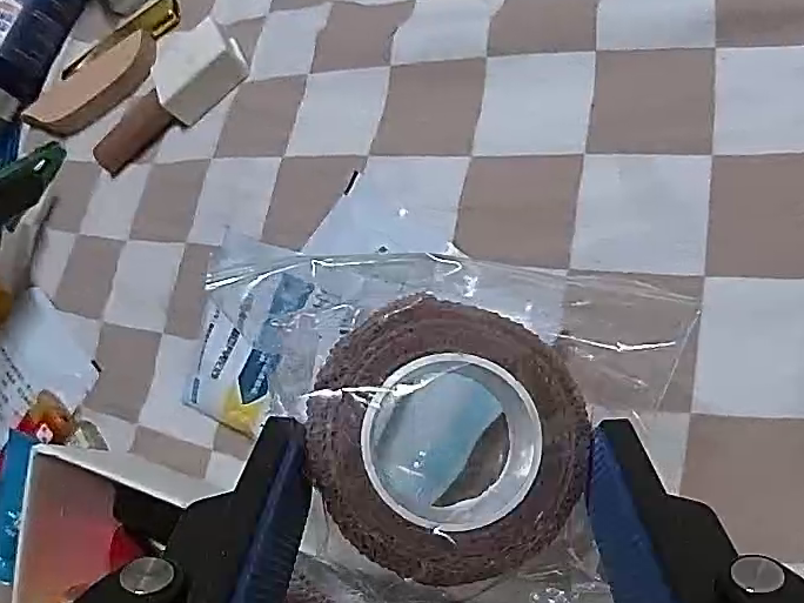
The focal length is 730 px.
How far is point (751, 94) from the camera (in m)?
0.205
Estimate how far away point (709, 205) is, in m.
0.200
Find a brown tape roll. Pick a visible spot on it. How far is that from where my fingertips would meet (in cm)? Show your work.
Where the fingertips would meet: pixel (457, 452), depth ≈ 12.9 cm
Brown tape roll: pixel (415, 337), depth ≈ 12.1 cm
Ahead = object depth − fingertip depth = 12.1 − 12.9 = -0.8 cm
Right of the fingertips ≈ -0.7 cm
Down from the fingertips ≈ -2.2 cm
Total distance = √(ahead² + right² + down²) = √((-0.8)² + (-0.7)² + (-2.2)²) = 2.4 cm
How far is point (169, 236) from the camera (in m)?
0.288
